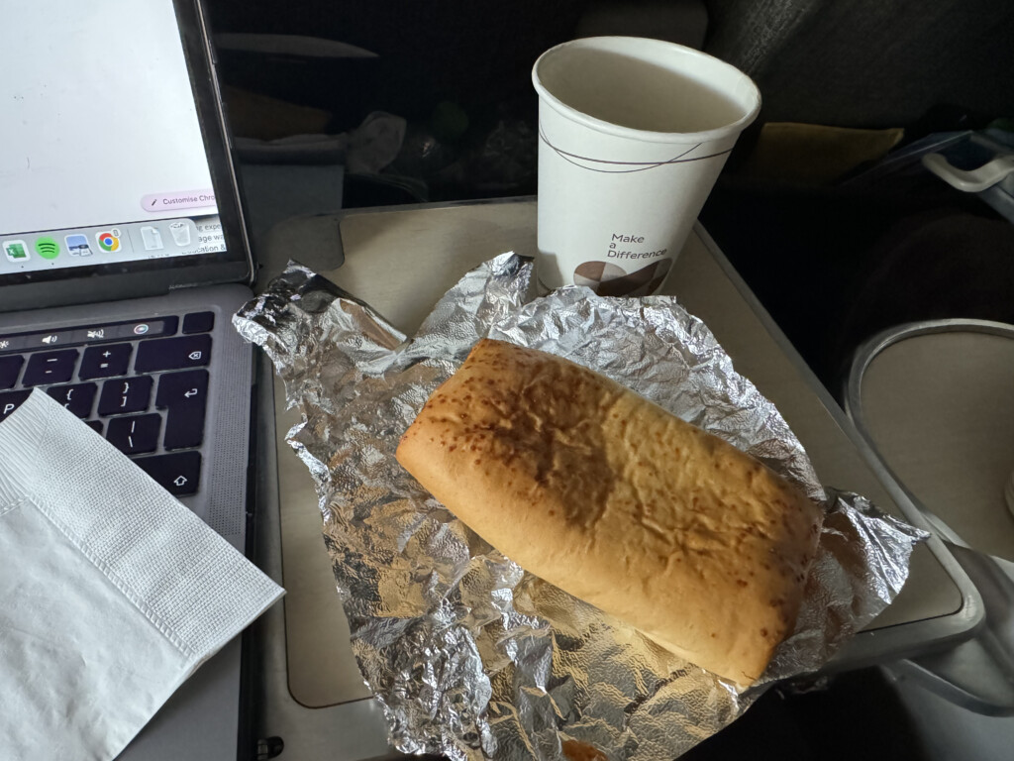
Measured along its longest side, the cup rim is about 7.7 centimetres.
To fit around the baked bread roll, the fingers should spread 6.5 centimetres.
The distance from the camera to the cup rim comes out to 28.0 centimetres.
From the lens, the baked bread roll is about 26.7 centimetres away.
